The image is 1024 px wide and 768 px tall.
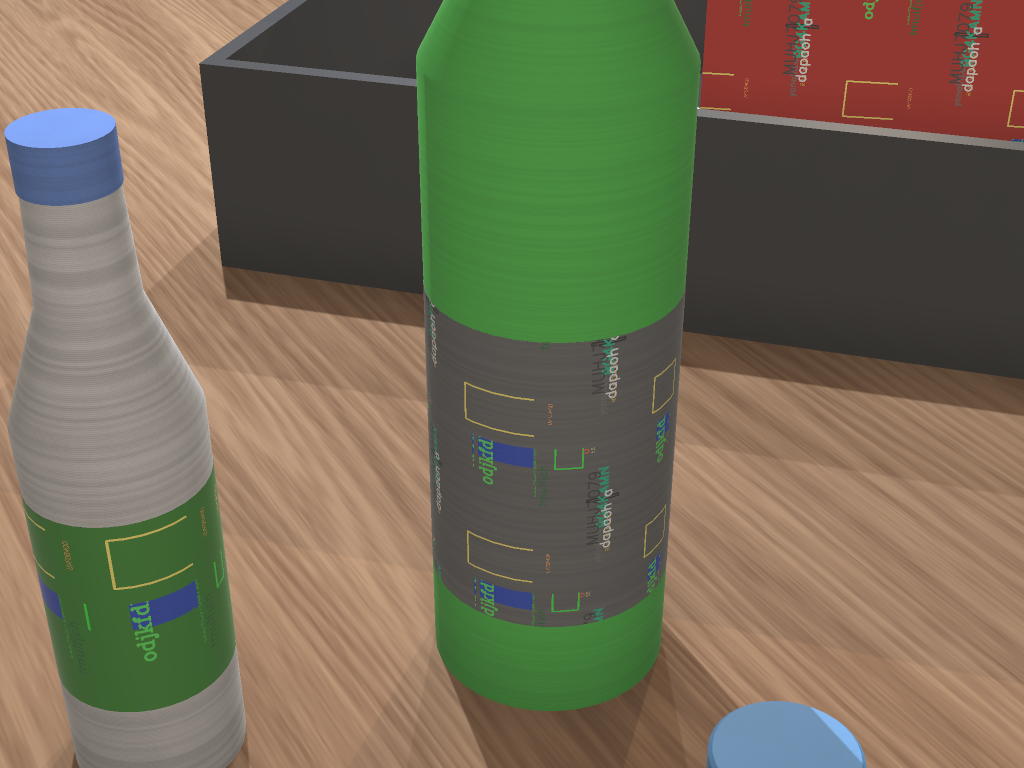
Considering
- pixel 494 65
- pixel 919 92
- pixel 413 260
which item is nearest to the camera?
pixel 494 65

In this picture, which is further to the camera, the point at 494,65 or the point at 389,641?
the point at 389,641

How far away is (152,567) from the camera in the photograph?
461mm

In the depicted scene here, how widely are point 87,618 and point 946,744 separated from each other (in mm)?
300

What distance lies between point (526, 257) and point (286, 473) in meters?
0.26

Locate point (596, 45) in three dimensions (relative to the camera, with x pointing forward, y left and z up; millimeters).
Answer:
(424, -24, 96)

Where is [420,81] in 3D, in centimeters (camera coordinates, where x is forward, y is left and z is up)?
(45.2, 2.8, 9.2)

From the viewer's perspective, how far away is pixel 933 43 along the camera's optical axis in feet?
3.17

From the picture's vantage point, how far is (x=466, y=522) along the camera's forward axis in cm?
51.4

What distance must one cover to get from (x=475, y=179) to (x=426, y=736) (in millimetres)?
209

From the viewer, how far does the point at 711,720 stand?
0.54 meters

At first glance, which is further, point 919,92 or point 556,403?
point 919,92

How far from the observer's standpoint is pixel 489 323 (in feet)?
1.53

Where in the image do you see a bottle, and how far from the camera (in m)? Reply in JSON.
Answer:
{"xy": [116, 471], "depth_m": 0.439}

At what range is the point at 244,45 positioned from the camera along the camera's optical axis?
0.81m

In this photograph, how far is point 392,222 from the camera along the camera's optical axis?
804mm

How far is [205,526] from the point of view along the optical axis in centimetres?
47.3

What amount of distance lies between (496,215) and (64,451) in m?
0.14
